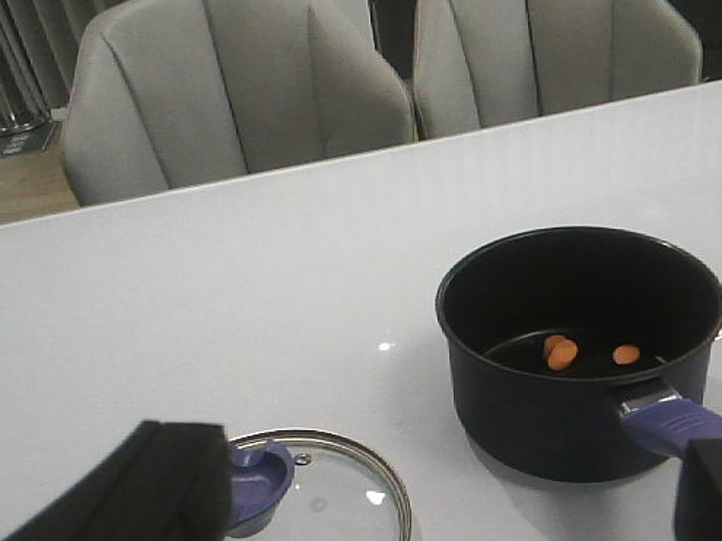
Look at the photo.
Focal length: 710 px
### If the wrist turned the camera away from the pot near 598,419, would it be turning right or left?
left

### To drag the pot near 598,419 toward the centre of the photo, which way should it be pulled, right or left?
left

